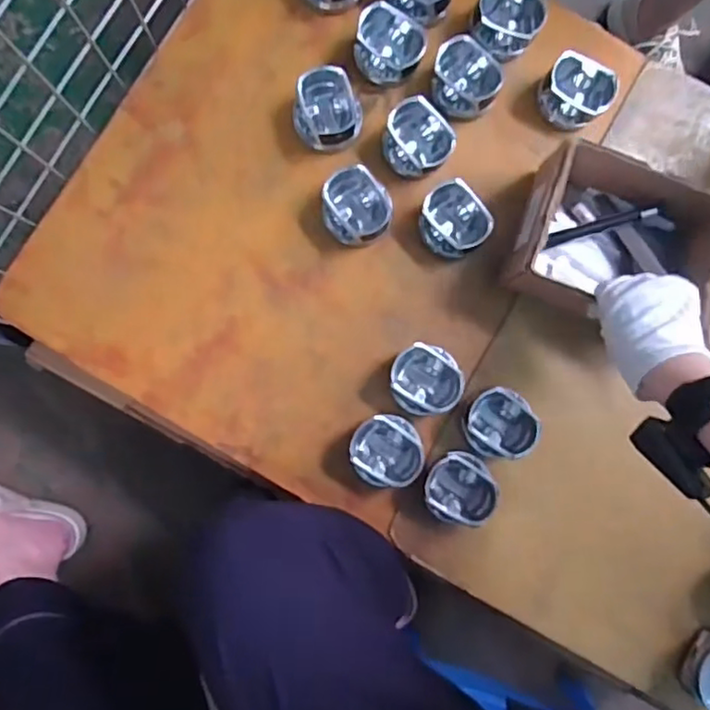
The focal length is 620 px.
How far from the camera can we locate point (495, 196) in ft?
2.263

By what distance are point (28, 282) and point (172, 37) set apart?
30.6 centimetres

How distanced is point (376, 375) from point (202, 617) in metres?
0.313

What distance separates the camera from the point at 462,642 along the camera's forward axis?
0.939 metres

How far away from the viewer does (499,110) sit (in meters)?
0.693

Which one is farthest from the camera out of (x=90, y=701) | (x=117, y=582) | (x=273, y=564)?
(x=117, y=582)

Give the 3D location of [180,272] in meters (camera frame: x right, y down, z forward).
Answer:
(-0.191, -0.091, 0.683)

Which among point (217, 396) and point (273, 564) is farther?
point (217, 396)

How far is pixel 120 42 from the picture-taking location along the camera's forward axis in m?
0.625

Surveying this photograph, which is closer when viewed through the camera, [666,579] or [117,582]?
[666,579]

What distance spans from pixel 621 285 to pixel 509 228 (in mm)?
164

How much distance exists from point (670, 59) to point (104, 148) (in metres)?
0.790

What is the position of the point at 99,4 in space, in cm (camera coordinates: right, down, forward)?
(-23.0, -31.7, 55.7)

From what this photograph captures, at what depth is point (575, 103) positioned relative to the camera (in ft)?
2.178

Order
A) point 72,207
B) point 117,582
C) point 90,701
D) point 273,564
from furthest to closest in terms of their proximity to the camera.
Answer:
point 117,582, point 72,207, point 90,701, point 273,564

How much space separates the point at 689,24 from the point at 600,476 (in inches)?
29.35

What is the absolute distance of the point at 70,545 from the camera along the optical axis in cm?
87.5

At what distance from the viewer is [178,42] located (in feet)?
2.200

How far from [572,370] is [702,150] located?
0.978 feet

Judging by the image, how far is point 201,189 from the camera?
68.6 cm

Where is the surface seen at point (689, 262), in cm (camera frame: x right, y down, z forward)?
(35.4, -9.9, 64.5)

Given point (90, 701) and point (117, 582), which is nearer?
point (90, 701)

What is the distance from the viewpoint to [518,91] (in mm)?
691
